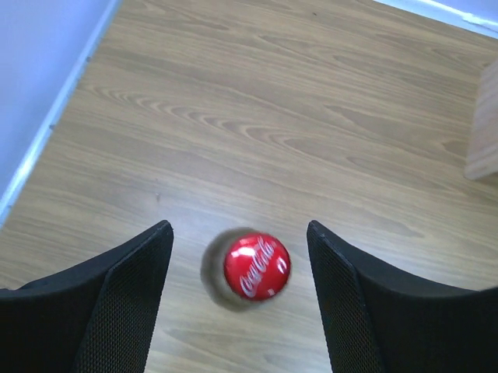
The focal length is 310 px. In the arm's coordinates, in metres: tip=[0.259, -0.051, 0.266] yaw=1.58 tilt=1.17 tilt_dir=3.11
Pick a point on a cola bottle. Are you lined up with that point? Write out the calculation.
Cola bottle: at (246, 263)
Going straight down, the gripper lands at: (229, 262)
Offset right in the image ~ 0.002 m
Offset up in the image ~ -0.018 m
Image right, in the arm's axes = (cos(yaw), sin(yaw)) = (cos(1.58), sin(1.58)) = (-0.009, 1.000)
Image up, in the arm's axes = (-sin(yaw), cos(yaw)) = (-1.000, -0.009)
Move = offset right * image right + offset up * image up = 0.002 * (-0.009, 1.000) + (-0.018) * (-1.000, -0.009) = (0.018, 0.002) m
Target = tip + move = (0.259, -0.051) + (0.018, 0.002) = (0.277, -0.049) m
Distance to move = sqrt(0.018**2 + 0.002**2) = 0.018 m
Lined up (within 0.02 m)? 0.018 < 0.02, so yes
